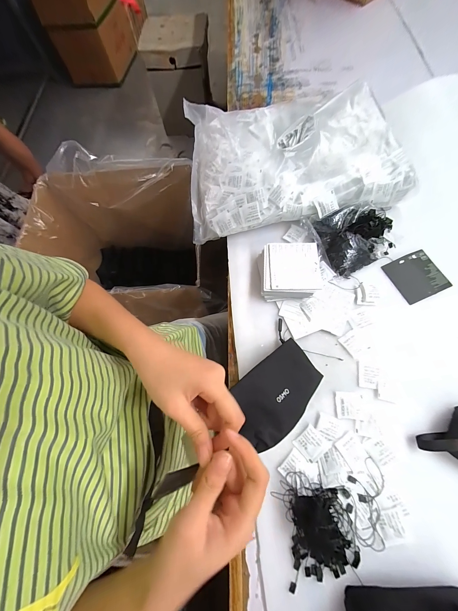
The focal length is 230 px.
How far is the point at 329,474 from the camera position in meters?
0.330

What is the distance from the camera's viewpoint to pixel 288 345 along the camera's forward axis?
1.255 ft

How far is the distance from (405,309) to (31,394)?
54.6cm

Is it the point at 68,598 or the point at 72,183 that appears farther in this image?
the point at 72,183

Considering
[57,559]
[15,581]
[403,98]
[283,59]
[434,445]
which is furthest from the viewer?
[283,59]

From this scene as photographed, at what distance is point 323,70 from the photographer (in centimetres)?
73.3

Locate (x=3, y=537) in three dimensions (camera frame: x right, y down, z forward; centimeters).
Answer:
(-15.1, 15.5, 15.2)

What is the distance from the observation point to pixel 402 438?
1.151 ft

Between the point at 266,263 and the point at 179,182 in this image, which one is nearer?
the point at 266,263

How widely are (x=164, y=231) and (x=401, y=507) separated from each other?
105.9cm

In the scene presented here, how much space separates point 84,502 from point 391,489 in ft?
1.296

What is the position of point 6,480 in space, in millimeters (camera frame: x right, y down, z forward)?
(-153, 121, 156)

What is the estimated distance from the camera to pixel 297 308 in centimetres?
43.1

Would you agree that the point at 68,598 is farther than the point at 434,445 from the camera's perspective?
No

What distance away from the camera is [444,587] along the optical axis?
11.18 inches

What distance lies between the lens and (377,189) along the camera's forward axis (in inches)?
18.14

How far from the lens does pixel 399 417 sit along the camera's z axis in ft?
1.179

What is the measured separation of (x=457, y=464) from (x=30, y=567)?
0.512 meters

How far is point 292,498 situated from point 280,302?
302 millimetres

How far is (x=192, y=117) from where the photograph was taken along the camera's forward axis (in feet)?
1.828

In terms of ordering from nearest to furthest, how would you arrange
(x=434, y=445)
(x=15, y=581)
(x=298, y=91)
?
(x=15, y=581) < (x=434, y=445) < (x=298, y=91)

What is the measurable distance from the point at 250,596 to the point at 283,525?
0.091 m

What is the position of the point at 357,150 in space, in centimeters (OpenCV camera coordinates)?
(27.1, -32.6, 47.8)
